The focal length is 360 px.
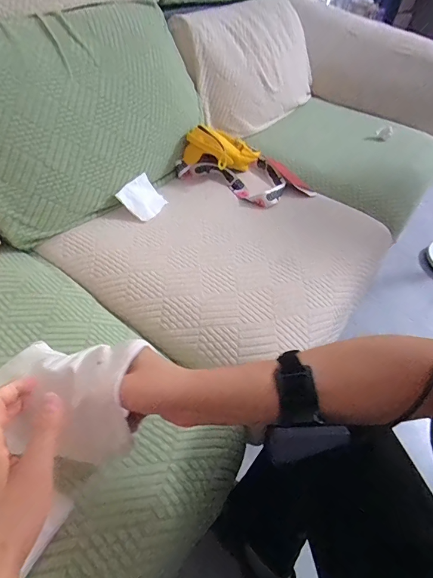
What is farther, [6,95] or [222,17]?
[222,17]

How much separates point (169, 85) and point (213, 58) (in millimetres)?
235

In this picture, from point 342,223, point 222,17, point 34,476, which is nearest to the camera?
point 34,476

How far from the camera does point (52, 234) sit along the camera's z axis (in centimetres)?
70.9

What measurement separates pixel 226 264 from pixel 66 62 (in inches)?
19.10

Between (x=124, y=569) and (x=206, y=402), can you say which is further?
(x=124, y=569)

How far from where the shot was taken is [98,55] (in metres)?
0.73

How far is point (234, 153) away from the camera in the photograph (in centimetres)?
90.3

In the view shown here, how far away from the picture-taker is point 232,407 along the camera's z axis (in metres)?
0.34

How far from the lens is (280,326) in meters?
0.60

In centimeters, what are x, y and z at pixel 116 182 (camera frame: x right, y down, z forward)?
(-21.0, -22.2, 75.9)

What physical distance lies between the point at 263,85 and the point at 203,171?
435mm

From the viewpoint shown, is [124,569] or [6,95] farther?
[6,95]

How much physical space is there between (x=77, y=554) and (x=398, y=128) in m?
1.47

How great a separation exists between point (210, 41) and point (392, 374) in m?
1.03

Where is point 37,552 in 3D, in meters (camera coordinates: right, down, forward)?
(-0.181, 0.266, 0.369)

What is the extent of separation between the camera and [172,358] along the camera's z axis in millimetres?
601

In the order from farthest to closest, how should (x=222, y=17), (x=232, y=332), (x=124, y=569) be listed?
(x=222, y=17), (x=232, y=332), (x=124, y=569)

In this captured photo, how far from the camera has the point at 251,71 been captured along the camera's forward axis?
1110mm

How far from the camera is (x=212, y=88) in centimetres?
104.0

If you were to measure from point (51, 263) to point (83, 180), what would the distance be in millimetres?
170

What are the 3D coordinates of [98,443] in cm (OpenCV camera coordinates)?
(-12.1, 15.8, 37.3)

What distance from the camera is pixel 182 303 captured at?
0.62 meters
